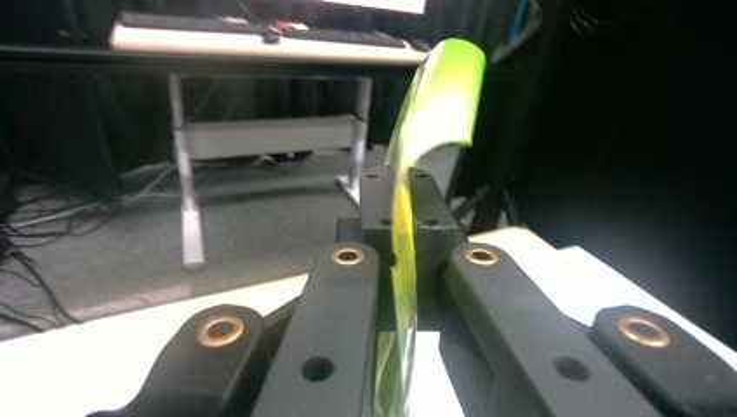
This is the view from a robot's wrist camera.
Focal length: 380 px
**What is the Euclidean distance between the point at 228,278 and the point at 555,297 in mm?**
1125 millimeters

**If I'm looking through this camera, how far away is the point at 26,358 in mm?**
283 millimeters

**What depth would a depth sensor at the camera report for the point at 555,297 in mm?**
400 millimeters

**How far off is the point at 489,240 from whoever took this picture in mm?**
504 millimeters

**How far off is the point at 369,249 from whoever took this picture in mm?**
80 millimeters

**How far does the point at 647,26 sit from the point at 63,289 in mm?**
1779 millimeters

